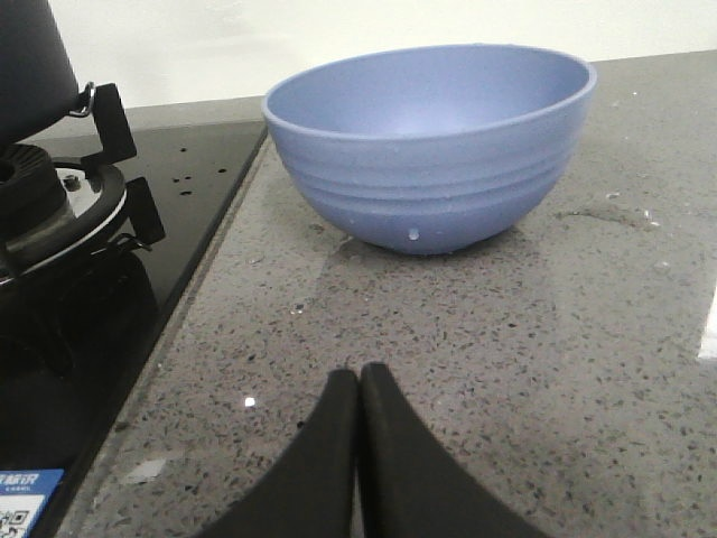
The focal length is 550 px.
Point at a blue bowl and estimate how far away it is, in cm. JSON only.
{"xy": [421, 150], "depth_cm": 19.3}
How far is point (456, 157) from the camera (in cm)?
19.5
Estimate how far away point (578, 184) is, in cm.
31.1
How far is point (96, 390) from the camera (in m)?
0.199
